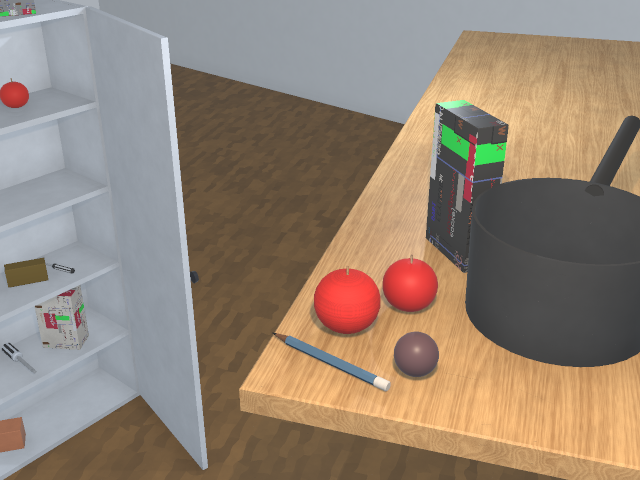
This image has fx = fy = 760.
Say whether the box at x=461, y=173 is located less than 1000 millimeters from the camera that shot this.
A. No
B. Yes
B.
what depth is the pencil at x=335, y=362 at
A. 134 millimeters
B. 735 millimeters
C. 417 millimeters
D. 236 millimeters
B.
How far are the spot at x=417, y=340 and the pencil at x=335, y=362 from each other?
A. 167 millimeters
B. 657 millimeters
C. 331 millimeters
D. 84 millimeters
D.
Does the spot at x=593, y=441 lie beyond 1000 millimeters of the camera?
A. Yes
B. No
B.
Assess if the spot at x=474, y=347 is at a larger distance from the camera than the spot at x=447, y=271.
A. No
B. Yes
A.
